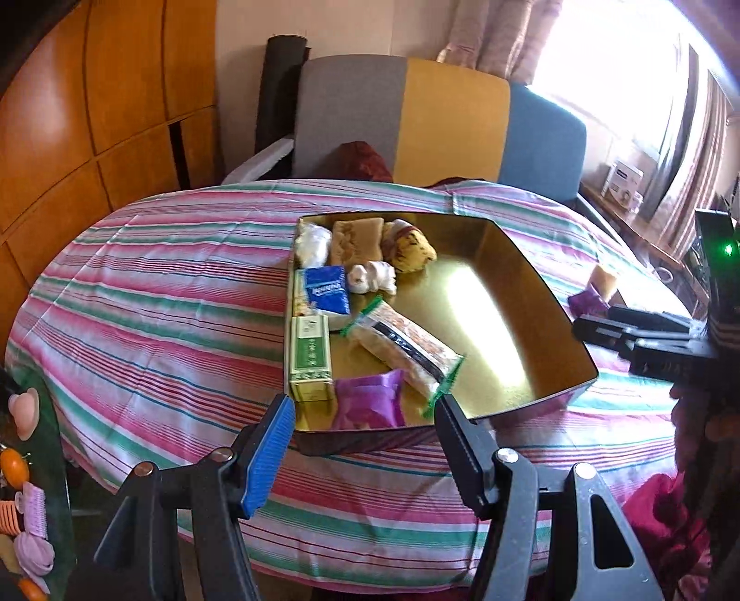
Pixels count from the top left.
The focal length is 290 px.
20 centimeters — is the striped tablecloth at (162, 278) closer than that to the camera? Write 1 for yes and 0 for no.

0

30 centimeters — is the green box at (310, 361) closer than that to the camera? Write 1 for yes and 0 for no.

1

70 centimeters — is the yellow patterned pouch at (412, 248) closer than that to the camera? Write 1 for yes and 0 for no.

1

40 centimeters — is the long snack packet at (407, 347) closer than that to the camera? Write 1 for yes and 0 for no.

1

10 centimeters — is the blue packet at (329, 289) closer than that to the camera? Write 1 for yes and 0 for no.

0

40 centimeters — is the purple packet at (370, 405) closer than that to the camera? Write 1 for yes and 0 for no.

1

